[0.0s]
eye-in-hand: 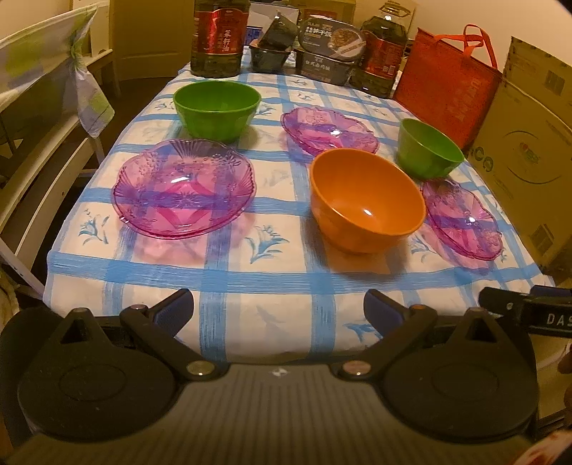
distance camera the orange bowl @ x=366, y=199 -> 14.4 inches.
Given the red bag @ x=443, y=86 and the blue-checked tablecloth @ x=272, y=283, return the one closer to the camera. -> The blue-checked tablecloth.
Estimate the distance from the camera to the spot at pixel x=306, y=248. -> 12.6 inches.
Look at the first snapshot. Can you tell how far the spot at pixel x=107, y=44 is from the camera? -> 44.6 inches.
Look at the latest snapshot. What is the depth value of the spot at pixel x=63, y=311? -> 8.4 inches.
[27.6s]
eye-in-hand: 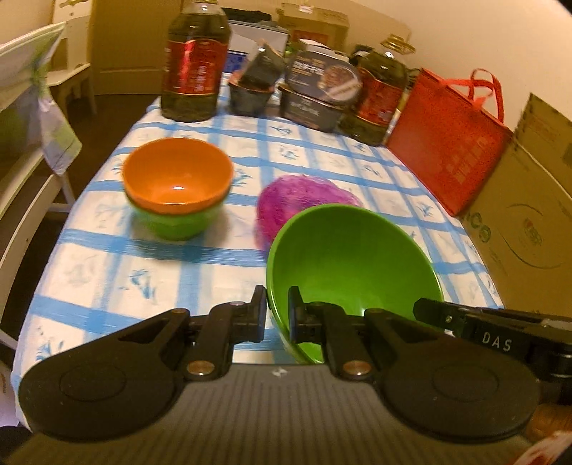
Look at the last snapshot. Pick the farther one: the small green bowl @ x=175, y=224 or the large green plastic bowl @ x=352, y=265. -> The small green bowl.
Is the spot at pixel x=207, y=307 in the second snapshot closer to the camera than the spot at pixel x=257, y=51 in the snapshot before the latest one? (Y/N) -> Y.
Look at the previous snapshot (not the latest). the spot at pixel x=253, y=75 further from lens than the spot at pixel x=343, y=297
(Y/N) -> Y.
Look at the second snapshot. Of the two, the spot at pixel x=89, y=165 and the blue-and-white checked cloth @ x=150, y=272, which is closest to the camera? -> The blue-and-white checked cloth @ x=150, y=272.
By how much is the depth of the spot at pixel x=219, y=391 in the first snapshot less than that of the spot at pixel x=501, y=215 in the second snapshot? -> 16.1 inches.
